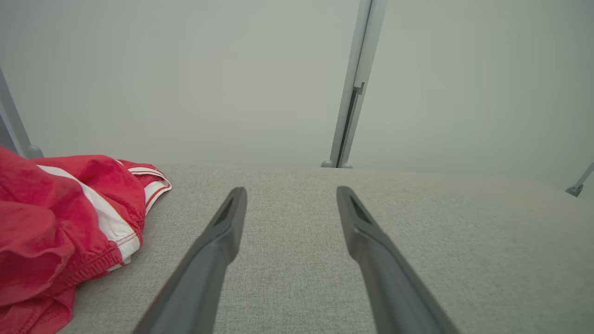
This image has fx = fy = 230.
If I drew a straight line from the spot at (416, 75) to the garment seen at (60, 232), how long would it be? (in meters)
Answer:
Around 0.806 meters.
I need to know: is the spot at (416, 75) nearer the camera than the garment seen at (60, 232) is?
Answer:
No.
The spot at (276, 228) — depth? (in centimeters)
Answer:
Depth: 28.3 centimeters.
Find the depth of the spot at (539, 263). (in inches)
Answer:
I'd say 10.6 inches.
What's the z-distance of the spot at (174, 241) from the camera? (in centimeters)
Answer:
Its depth is about 25.1 centimeters.
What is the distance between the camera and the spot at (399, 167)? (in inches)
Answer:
The spot at (399, 167) sits about 32.2 inches away.
